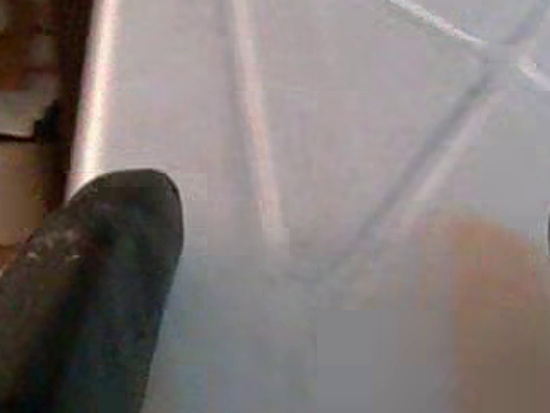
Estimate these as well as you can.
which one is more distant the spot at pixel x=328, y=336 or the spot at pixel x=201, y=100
spot at pixel x=201, y=100
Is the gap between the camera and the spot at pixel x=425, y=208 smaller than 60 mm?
no
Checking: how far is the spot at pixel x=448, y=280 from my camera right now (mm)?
118
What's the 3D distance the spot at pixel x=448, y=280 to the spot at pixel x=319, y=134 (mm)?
40
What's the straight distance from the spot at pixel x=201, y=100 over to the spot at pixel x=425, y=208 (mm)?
49
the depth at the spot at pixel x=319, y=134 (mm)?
139
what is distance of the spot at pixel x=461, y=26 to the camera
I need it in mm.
175
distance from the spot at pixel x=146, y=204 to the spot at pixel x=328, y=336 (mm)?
37
